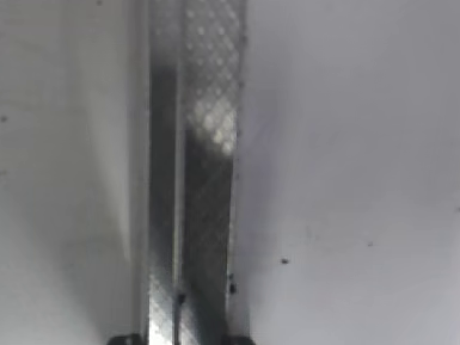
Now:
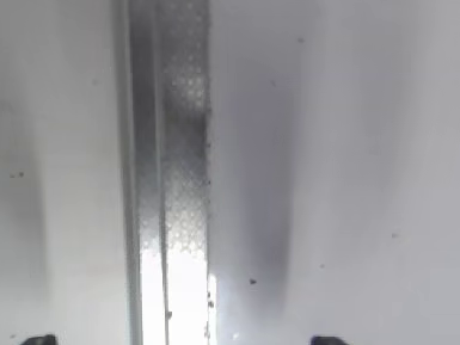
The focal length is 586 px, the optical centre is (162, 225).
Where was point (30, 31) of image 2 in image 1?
out of view
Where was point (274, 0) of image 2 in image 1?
out of view
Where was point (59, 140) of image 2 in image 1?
[51, 86]
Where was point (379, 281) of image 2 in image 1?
[424, 267]
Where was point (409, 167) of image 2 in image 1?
out of view
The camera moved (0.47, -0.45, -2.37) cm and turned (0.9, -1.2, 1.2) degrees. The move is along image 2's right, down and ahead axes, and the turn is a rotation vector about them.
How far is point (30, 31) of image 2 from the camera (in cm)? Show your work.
In image 1: out of view, so can't triangulate
Estimated depth ≈ 12.7 cm
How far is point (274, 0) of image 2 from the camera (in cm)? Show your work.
In image 1: out of view, so can't triangulate
Estimated depth ≈ 12.8 cm
